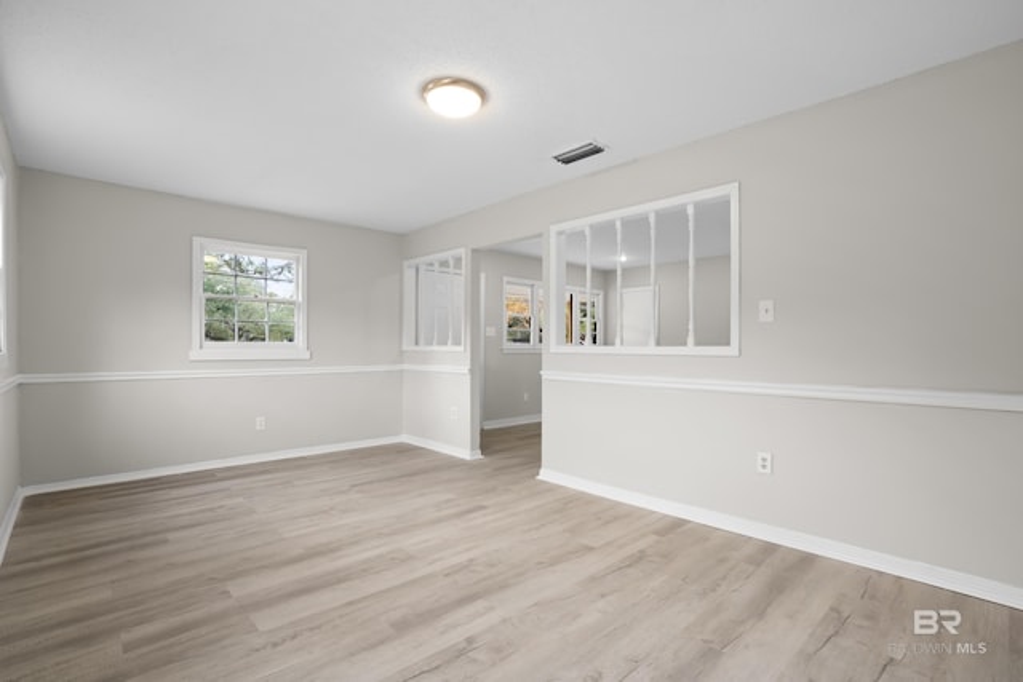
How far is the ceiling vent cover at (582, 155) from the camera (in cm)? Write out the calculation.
Edges: (555, 161), (602, 145)
True size ≈ 34.9 cm
Size in the image = sqrt((602 - 555)^2 + (161 - 145)^2) = 50 px
Focal length ≈ 500 px
Distance from the camera = focal length * true size / size in the image = 500 * 34.9 / 50 = 349.0 cm
